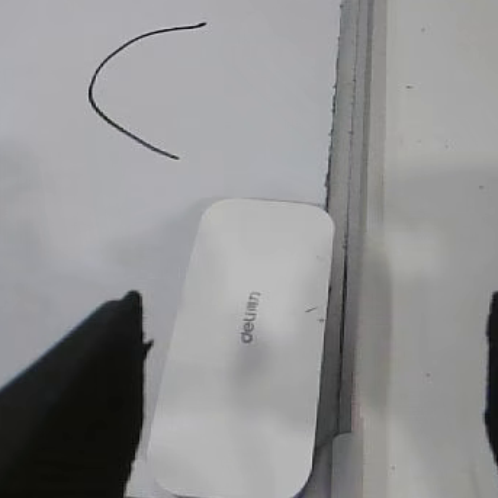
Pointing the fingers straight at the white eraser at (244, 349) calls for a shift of three centimetres to the left and eleven centimetres down.
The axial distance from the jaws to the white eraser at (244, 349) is fourteen centimetres.
